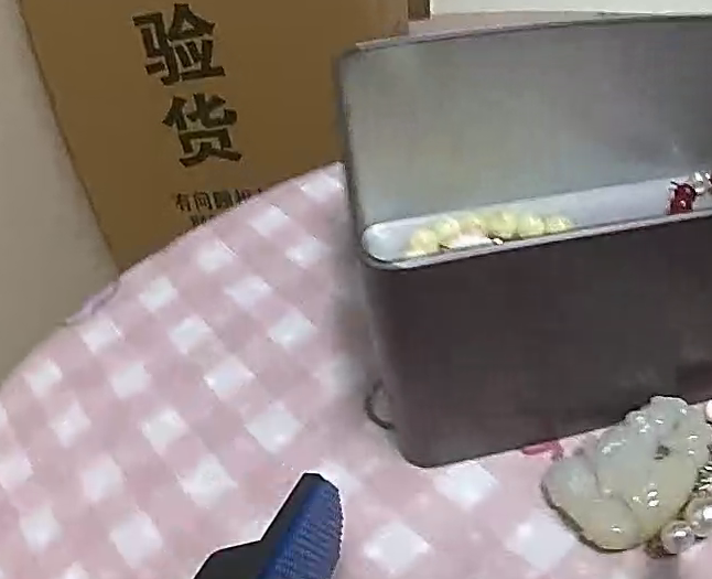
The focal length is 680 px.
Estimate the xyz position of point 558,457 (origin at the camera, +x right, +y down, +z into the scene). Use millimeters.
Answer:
(49, 42, 161)

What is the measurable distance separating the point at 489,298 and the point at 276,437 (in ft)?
0.28

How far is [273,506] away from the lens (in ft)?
0.55

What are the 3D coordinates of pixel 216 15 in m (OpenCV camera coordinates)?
(-0.176, -0.310, 0.740)

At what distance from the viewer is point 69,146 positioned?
0.91 meters

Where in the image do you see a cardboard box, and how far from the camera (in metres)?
(233, 10), 0.732 metres

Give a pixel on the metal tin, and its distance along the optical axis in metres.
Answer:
[628,331], 0.135 metres

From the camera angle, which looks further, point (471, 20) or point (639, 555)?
point (471, 20)

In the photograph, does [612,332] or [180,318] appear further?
[180,318]

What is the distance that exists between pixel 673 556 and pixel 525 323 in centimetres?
6.9

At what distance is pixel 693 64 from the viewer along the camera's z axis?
193 millimetres

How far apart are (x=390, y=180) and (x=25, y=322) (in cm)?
78.4

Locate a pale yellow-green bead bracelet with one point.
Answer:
(489, 228)

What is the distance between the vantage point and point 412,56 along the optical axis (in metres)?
0.19

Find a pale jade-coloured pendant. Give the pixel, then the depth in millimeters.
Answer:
(634, 475), 144 millimeters

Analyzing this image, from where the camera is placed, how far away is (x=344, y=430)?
18.0 centimetres

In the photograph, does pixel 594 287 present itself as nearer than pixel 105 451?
Yes

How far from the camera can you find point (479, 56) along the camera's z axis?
19.0 centimetres

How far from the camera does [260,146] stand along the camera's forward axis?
2.839ft

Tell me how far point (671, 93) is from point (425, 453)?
14.1 centimetres

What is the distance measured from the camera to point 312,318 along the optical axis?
8.34 inches
